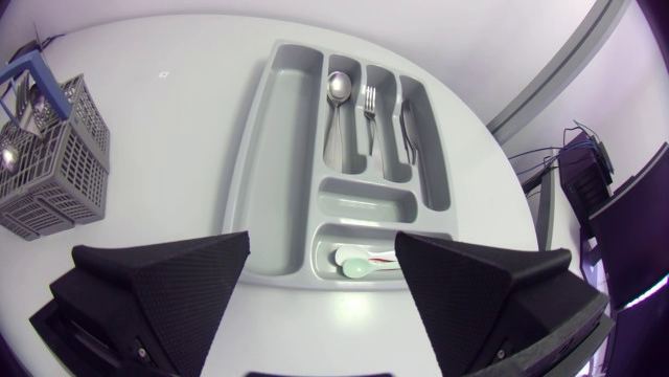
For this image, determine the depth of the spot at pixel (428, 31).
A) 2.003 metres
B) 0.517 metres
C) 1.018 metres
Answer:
B
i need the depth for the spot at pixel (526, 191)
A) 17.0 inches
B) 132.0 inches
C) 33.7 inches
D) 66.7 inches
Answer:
C
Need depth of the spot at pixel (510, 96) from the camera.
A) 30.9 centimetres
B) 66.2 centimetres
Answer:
B
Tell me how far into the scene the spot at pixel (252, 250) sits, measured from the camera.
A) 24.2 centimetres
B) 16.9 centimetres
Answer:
A
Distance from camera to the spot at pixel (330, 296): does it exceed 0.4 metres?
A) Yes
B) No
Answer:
B
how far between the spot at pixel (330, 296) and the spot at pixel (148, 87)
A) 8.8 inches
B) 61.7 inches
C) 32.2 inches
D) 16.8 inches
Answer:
D
